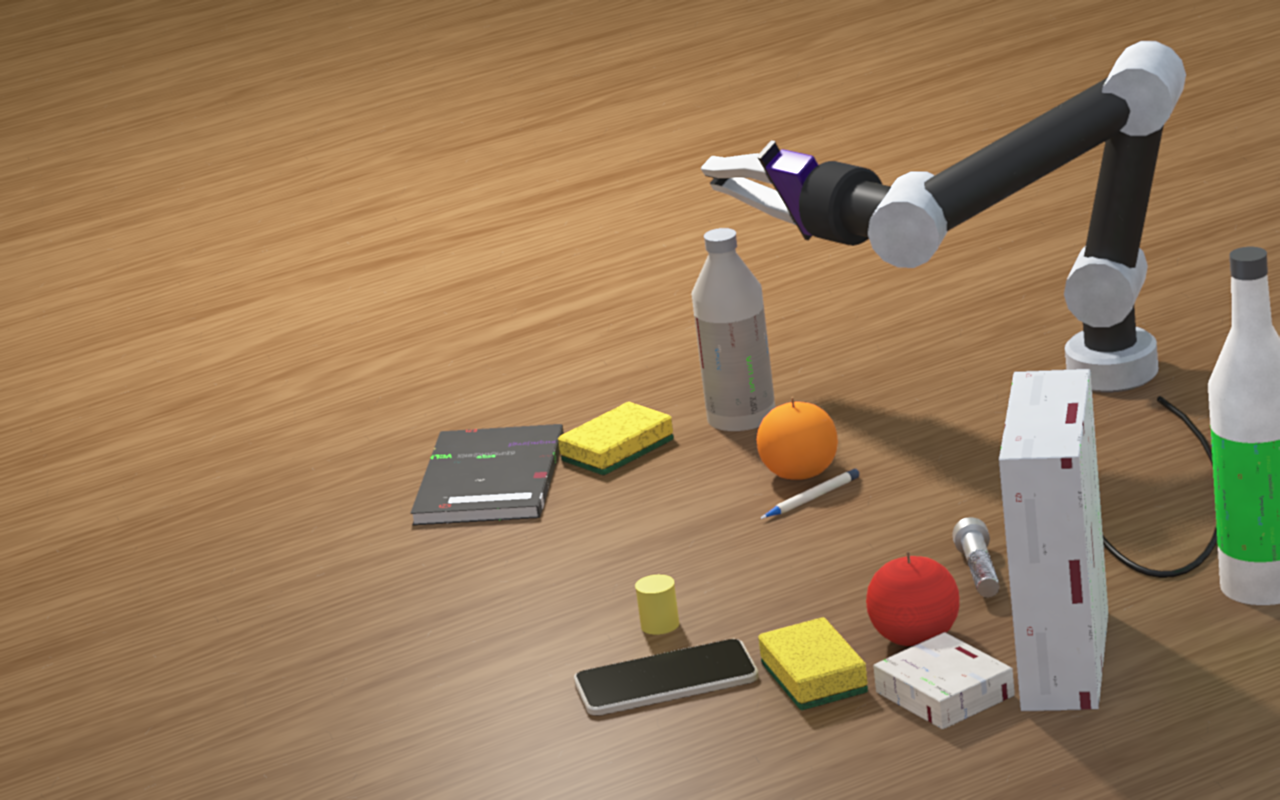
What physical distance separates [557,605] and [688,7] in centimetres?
161.4

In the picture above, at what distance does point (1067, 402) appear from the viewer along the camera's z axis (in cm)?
288.9

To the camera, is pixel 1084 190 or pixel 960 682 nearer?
pixel 960 682

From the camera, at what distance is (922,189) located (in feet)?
10.771

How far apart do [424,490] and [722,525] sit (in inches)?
11.75

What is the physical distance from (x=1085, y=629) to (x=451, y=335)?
3.498 ft

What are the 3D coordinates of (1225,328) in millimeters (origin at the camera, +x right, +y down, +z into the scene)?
(570, -70, 3529)

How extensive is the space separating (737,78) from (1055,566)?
1.614 meters

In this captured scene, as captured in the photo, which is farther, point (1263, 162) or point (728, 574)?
point (1263, 162)

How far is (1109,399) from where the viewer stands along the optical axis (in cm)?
341.4

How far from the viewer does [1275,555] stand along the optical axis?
2996mm

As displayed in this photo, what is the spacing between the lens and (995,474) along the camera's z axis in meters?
3.298

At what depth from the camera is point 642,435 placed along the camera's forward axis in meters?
3.417

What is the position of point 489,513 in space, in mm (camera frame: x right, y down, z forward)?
(-138, 104, 3335)

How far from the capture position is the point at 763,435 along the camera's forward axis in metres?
3.315

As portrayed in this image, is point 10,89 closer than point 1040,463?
No

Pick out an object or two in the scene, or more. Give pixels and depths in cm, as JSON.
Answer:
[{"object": "bolt", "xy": [977, 554], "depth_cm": 310.6}, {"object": "pen", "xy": [813, 493], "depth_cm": 329.2}]

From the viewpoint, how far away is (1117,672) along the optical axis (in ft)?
9.654
